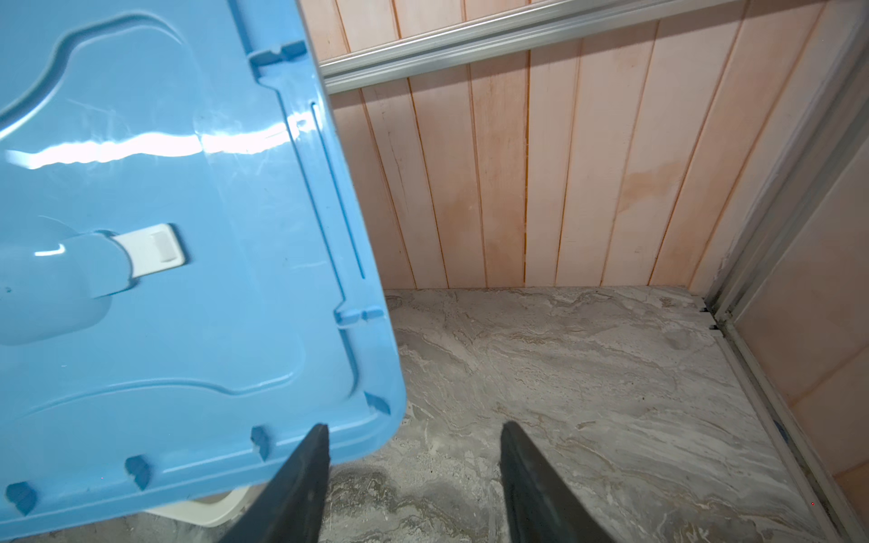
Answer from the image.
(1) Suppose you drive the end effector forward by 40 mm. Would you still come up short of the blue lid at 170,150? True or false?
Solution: true
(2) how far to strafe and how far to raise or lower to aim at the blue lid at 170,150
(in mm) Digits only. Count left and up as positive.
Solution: [102, 71]
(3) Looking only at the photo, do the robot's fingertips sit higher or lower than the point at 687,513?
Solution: higher
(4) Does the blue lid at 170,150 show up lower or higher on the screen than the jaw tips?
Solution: higher
